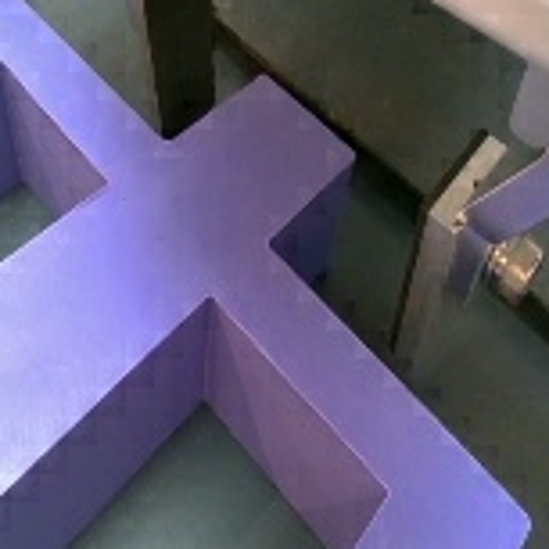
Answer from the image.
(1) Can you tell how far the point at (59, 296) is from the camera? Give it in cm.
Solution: 10.3 centimeters.
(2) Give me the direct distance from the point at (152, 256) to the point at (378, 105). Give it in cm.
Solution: 8.9 centimeters.
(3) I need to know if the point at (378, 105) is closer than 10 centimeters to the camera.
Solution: No.
